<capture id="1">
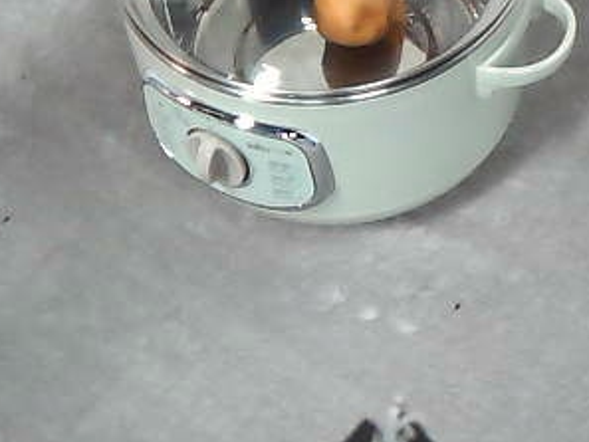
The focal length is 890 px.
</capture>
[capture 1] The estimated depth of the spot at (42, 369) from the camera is 54.8 centimeters.
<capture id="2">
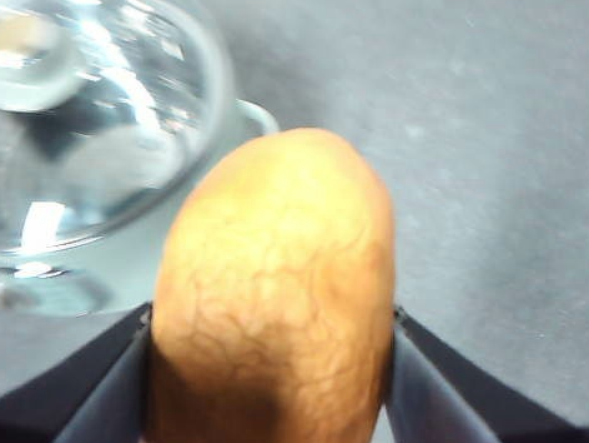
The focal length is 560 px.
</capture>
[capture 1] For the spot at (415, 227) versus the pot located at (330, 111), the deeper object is the spot at (415, 227).
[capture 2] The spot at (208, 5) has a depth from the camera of 58.9 centimeters.
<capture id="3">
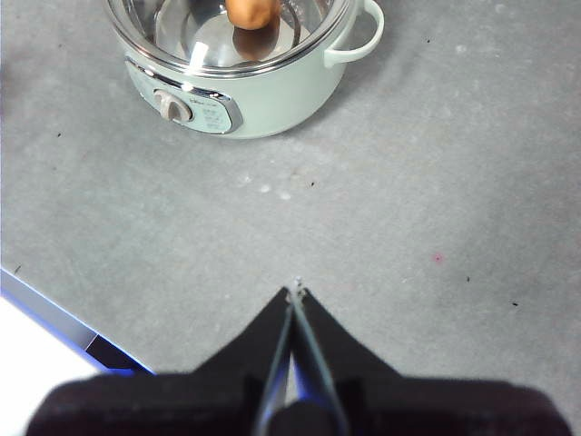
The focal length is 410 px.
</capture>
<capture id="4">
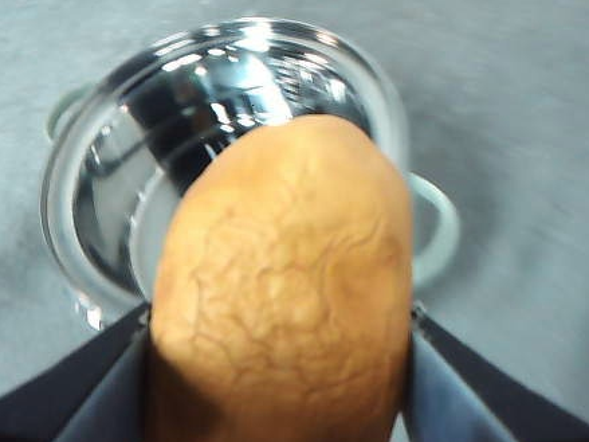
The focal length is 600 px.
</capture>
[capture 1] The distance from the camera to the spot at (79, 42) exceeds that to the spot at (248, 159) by 18.3 centimeters.
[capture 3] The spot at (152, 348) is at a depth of 41.6 centimeters.
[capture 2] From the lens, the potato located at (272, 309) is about 9.4 centimeters away.
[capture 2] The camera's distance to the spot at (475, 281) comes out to 43.9 centimeters.
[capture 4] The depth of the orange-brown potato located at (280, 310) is 9.6 centimeters.
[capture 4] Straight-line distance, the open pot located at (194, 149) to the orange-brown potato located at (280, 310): 39.4 centimeters.
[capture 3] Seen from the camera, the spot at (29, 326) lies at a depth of 42.4 centimeters.
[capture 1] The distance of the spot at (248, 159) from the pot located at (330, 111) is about 6.1 centimeters.
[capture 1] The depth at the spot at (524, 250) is 54.8 centimeters.
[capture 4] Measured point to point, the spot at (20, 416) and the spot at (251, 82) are 37.1 centimeters apart.
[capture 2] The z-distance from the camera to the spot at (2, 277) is 35.5 centimeters.
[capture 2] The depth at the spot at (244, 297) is 9.5 centimeters.
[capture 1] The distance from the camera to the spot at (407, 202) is 54.0 centimeters.
